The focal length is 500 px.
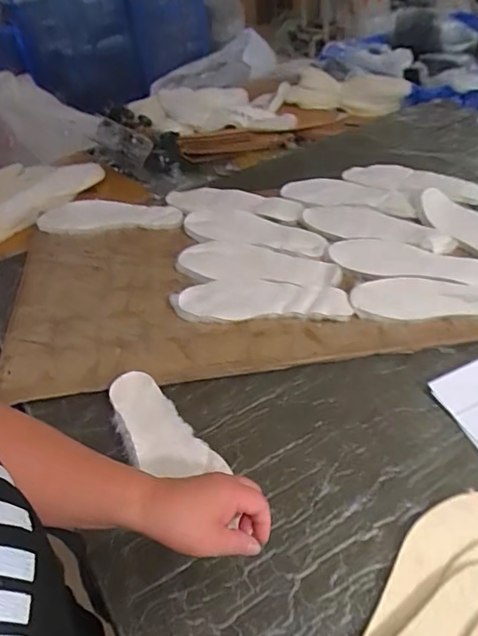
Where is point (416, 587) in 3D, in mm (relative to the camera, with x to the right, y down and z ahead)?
(173, 263, 486)

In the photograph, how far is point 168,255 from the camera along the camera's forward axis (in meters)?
0.881

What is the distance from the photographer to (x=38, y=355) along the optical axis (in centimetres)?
73.5

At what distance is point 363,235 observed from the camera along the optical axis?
2.898ft

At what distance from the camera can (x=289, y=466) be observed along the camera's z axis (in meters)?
0.603

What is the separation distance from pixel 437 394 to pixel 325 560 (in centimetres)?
26.5

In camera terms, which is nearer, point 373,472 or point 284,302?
point 373,472

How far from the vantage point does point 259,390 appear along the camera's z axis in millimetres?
683

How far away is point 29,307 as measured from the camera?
32.17 inches

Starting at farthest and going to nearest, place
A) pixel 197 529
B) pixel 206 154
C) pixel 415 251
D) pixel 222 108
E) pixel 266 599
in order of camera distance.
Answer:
pixel 222 108
pixel 206 154
pixel 415 251
pixel 266 599
pixel 197 529

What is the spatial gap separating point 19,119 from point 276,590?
1.446m

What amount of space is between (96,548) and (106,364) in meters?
0.259

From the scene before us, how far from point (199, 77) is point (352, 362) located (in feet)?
4.116

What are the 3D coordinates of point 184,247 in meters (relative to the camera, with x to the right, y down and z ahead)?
(-0.099, -0.128, 0.901)

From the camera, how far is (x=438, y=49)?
159.1 centimetres

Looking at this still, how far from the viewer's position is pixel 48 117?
145.2cm

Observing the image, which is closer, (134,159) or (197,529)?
(197,529)

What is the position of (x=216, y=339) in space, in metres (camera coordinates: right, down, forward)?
(-0.034, 0.032, 0.745)

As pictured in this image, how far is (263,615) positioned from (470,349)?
0.457m

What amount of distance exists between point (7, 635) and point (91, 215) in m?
0.806

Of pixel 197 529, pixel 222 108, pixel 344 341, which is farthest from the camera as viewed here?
pixel 222 108

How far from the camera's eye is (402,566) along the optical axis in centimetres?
50.7
